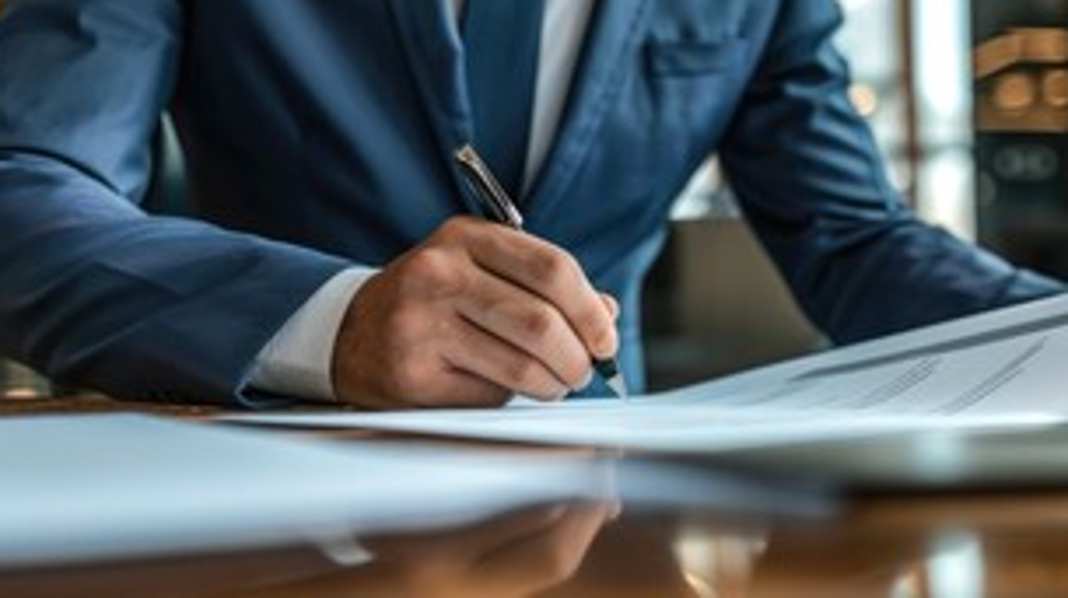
Seen from the camera, the white paper document seen at (926, 368) lies at a depth of 0.85 m.
Seen from the camera, the white shirt cuff seen at (309, 340) lies at a depth of 0.90 m.
Seen from the camera, the black pen seen at (512, 218) lies at a depth of 0.95 m.
Seen from the camera, the suit sleeve seen at (842, 180) lies at a depth of 1.37 m.
Seen from the camera, the surface at (537, 187) lies at a depth of 1.21 m.
Seen from the camera, the surface at (323, 134) lies at a depth of 1.20 m.
